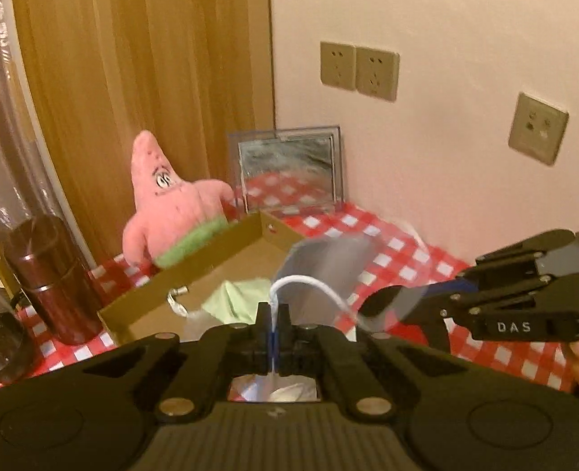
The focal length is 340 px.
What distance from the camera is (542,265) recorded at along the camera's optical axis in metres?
0.177

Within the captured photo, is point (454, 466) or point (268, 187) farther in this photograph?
point (268, 187)

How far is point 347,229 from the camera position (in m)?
0.659

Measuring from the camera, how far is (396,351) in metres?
0.084

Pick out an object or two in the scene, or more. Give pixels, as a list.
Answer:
- clear bag (325, 277)

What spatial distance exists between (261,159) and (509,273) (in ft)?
1.656

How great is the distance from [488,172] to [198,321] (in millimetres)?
511

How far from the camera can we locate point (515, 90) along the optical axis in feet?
1.230

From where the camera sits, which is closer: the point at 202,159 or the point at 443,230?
the point at 443,230

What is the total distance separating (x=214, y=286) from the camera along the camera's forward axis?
1.795 ft

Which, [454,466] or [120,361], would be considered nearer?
[454,466]

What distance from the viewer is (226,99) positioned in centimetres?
65.0

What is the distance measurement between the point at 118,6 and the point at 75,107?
17.8 centimetres

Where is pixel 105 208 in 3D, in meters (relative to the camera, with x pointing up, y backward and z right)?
(0.049, -0.555, -0.339)

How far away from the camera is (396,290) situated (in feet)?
0.783

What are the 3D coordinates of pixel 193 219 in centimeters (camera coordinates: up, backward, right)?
(2.6, -52.6, -15.3)

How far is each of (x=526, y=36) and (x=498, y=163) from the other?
211mm

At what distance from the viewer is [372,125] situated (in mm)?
601
